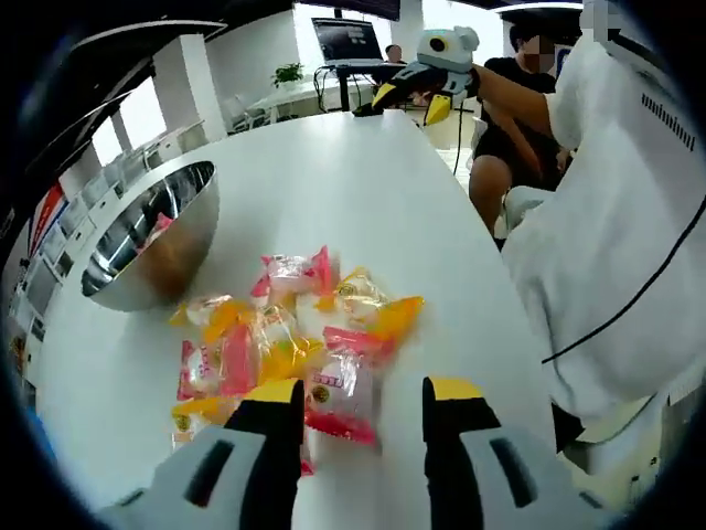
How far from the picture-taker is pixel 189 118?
2.41 meters

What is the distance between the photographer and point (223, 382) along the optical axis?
0.381 feet

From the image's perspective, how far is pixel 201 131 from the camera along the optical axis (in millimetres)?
2487

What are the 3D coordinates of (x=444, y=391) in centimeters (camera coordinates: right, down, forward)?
(3.6, 5.3, 8.7)

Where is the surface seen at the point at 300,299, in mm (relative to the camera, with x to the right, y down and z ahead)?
(-48, 24, 177)

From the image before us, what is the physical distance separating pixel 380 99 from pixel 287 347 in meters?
0.29

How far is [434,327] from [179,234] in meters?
0.20

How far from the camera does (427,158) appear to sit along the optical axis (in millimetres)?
338

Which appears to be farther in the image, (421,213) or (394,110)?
(394,110)

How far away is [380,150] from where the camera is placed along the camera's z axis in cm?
36.8

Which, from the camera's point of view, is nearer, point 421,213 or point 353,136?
point 421,213

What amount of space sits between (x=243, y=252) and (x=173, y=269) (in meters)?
0.09

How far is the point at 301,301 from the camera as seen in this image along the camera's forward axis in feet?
0.58

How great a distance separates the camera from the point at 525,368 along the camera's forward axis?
0.13 m

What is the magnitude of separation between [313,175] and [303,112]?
250.7 cm

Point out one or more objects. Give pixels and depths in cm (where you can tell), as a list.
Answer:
- pink-wrapped marshmallow [342,395]: 11.2 cm
- seated person [516,117]
- white table [364,188]: 28.3 cm
- monitor [348,38]
- steel bowl [142,237]

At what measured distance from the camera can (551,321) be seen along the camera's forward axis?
0.21 meters

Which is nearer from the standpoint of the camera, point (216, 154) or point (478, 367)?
point (478, 367)
